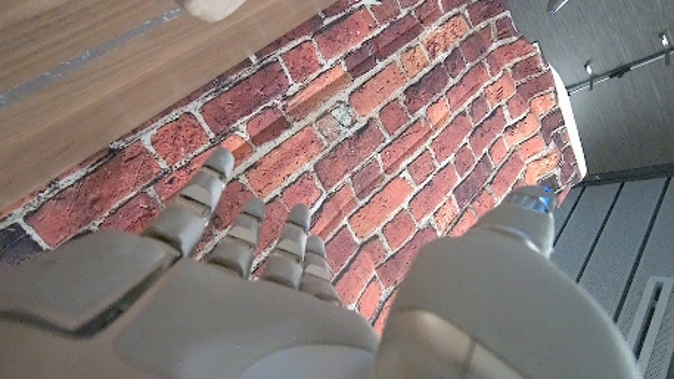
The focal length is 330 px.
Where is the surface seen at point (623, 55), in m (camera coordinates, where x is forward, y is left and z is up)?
(1.858, -1.510, 0.654)

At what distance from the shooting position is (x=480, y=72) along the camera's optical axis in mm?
1010

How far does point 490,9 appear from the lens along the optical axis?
1.07 meters

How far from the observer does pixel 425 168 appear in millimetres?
840

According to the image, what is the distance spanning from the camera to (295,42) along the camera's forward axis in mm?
685

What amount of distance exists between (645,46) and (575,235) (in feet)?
3.25

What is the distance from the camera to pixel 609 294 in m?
1.72

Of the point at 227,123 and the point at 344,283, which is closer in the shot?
the point at 227,123

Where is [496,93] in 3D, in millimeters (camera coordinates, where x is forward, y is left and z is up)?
(1041, -482, 268)

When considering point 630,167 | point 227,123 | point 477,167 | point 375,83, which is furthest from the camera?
point 630,167

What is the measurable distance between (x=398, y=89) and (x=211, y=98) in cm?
45.4

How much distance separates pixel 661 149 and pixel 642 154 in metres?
0.08

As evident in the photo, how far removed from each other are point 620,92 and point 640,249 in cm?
81.5

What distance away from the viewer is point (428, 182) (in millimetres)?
841

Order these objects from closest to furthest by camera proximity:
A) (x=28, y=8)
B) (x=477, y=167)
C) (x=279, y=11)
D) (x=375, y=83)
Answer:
(x=28, y=8) → (x=279, y=11) → (x=375, y=83) → (x=477, y=167)

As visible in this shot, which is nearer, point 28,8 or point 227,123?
point 28,8

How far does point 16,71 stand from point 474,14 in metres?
1.10

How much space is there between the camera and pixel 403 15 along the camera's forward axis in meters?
0.87

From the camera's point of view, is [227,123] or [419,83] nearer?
[227,123]

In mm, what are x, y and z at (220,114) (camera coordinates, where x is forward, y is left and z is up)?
(592, 214, 126)

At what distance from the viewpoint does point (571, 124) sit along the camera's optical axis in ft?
4.04

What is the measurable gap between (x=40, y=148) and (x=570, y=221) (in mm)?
2622

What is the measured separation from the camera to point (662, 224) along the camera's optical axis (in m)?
1.86
